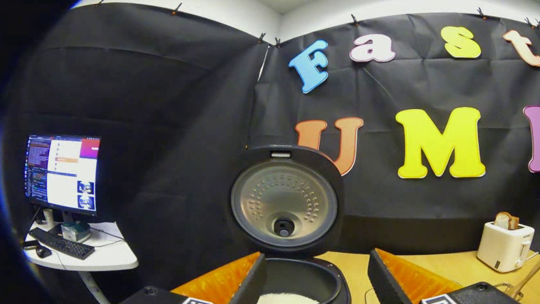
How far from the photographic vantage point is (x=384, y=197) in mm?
635

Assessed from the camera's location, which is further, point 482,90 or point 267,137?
point 267,137

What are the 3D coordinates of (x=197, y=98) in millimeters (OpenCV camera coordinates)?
(-362, -289, 934)

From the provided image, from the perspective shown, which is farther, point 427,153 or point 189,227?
point 189,227

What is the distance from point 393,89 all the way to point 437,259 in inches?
29.25

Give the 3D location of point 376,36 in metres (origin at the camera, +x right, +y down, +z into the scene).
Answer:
(0.454, -0.646, 0.744)

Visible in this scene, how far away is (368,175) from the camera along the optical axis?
69.2cm

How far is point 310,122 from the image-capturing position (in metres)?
0.918

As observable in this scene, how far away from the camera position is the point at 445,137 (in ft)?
1.666

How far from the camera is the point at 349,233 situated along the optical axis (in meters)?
0.685

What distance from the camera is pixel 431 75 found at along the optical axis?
22.03 inches

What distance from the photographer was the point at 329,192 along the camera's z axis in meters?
0.322

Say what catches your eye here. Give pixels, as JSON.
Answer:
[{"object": "white toaster", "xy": [505, 245]}, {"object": "monitor", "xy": [63, 172]}]

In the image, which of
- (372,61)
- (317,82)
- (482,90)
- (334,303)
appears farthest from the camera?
(317,82)

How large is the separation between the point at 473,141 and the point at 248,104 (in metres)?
1.061

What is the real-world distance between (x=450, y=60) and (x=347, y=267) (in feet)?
3.175

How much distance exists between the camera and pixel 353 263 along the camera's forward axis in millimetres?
563

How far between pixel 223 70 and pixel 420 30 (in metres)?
0.993
